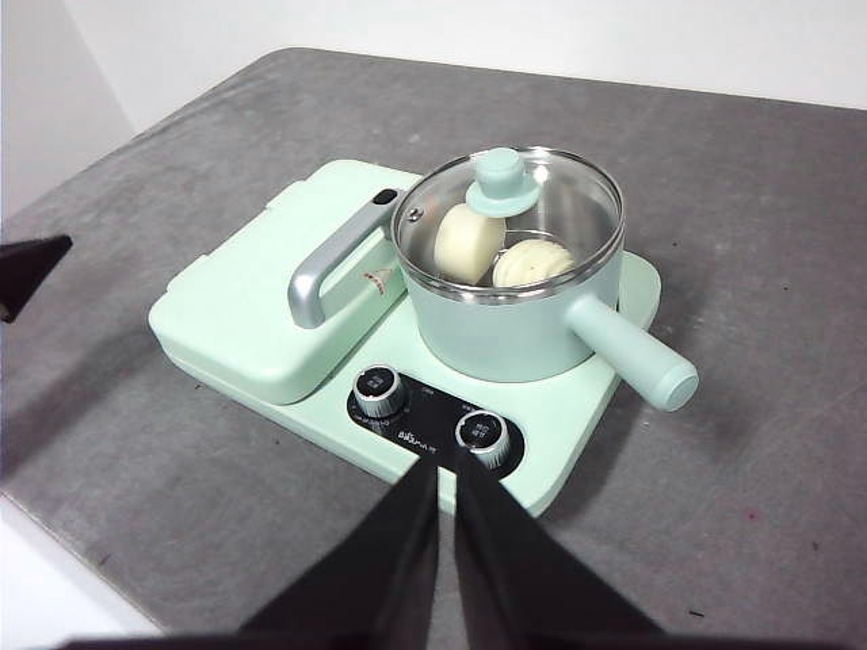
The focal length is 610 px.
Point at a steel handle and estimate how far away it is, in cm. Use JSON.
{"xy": [332, 259], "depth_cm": 44.4}
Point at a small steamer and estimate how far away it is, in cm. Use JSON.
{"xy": [515, 290], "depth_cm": 36.4}
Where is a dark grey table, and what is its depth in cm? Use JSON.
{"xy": [759, 515], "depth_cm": 38.8}
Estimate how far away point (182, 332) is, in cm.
46.7
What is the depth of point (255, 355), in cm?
43.6
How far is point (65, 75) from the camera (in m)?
1.399
